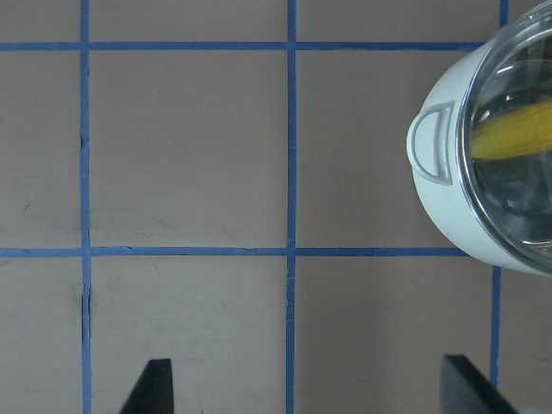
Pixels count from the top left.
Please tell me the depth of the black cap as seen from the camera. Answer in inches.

black cap not visible

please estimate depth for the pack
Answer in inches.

not in the image

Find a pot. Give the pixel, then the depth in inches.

(455,217), 16 inches

